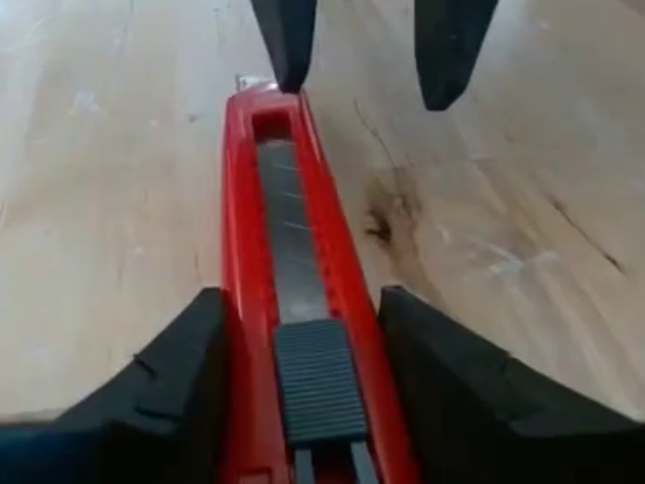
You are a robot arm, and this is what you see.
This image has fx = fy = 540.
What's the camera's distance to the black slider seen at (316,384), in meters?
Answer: I'd say 0.087 m.
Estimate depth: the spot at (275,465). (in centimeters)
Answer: Roughly 7.9 cm from the viewpoint.
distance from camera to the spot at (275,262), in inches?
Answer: The camera is 4.2 in from the spot at (275,262).
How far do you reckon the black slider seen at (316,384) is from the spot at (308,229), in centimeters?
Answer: About 3.6 cm, straight-line.
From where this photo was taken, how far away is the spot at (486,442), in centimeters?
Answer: The spot at (486,442) sits about 6.9 cm away.
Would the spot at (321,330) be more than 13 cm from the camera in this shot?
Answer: Nope.
